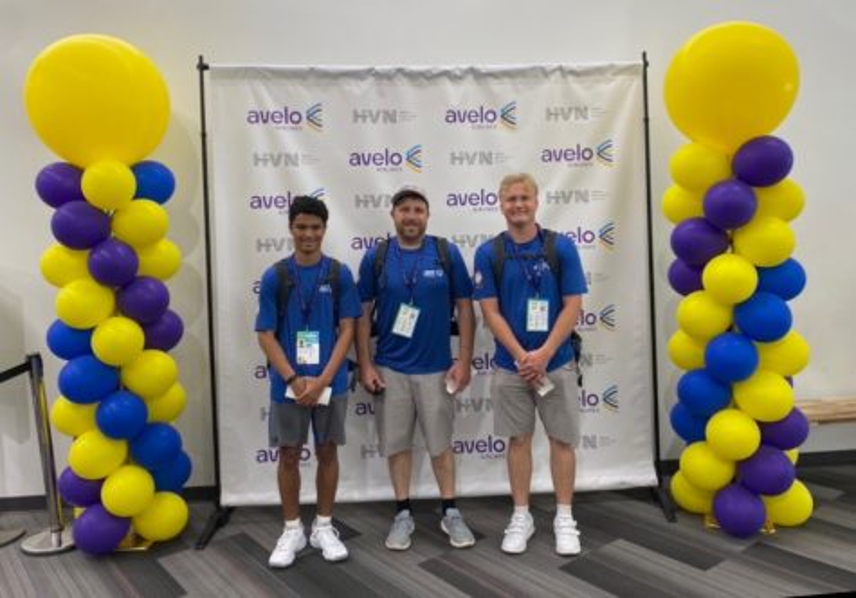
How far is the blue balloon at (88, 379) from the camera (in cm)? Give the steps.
Edges: (58, 379), (119, 379)
Actual size ≈ 24.4 cm
Size in the image = 119 - 58 = 61 px
Focal length ≈ 600 px
Depth = focal length · actual size / size in the image = 600 · 24.4 / 61 = 240.0 cm
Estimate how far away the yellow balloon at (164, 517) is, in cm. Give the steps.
Edges: (133, 517), (189, 517)
Actual size ≈ 24.0 cm
Size in the image = 189 - 133 = 56 px
Depth = focal length · actual size / size in the image = 600 · 24.0 / 56 = 257.1 cm
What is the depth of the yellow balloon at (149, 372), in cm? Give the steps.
Edges: (130, 391), (173, 356)
Actual size ≈ 22.6 cm
Size in the image = √((173 - 130)² + (391 - 356)²) = 55 px
Depth = focal length · actual size / size in the image = 600 · 22.6 / 55 = 246.5 cm
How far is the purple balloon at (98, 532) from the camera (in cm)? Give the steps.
Edges: (74, 520), (120, 544)
Actual size ≈ 21.8 cm
Size in the image = √((120 - 74)² + (544 - 520)²) = 52 px
Depth = focal length · actual size / size in the image = 600 · 21.8 / 52 = 251.5 cm
